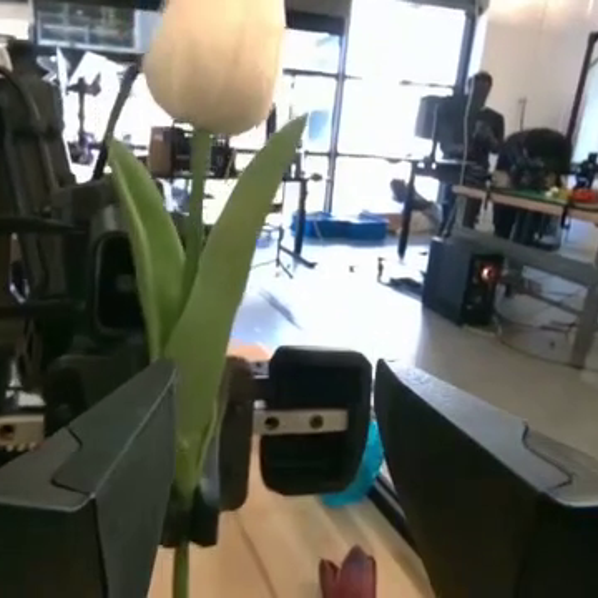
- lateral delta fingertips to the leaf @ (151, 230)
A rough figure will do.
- About 3 cm left.
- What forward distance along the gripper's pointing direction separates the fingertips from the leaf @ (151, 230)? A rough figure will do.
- 5 cm.
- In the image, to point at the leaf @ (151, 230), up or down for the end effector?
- Up, in the image.
